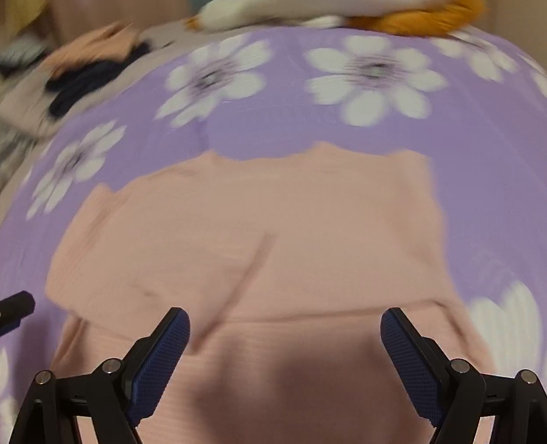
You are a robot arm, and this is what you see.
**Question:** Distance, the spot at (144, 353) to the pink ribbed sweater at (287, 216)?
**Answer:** 18 centimeters

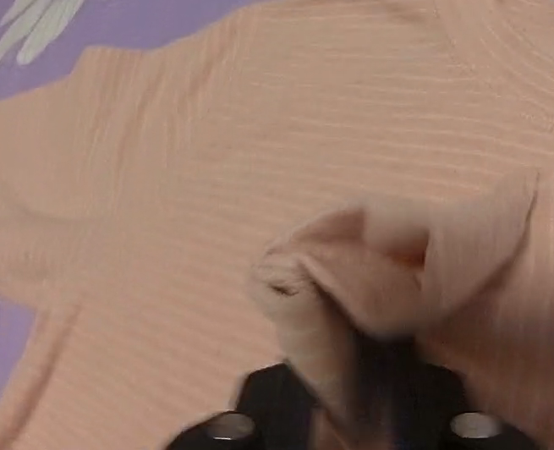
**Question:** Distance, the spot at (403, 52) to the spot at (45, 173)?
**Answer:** 18 centimeters

